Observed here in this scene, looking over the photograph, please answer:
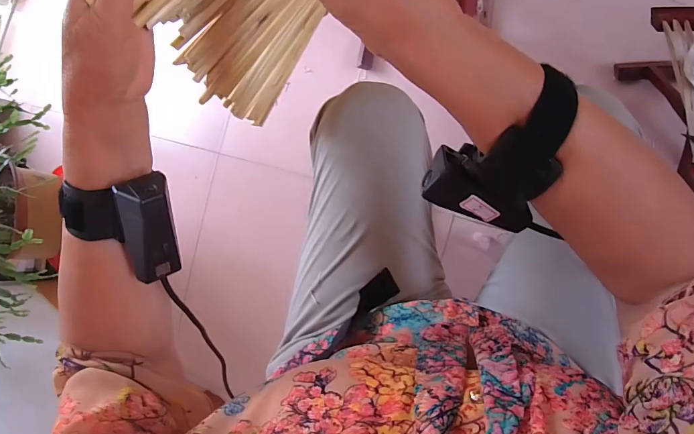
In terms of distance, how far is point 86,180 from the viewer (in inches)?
8.48

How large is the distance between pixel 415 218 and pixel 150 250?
28.8 centimetres

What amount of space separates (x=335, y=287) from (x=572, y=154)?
0.296m

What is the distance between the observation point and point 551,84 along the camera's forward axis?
0.562 ft

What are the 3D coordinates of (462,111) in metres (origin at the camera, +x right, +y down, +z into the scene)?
(0.056, -0.048, 0.186)

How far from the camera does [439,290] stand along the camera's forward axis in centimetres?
46.7

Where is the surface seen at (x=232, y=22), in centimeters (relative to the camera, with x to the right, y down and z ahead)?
(-9.2, -16.2, 30.5)

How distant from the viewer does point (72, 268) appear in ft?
0.783

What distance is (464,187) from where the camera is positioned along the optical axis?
0.765ft

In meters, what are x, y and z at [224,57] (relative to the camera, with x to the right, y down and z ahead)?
(-0.108, -0.143, 0.338)

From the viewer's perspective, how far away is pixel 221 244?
1063 mm

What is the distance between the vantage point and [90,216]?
0.724 feet

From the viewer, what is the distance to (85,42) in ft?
0.565

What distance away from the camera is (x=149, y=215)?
21.0cm
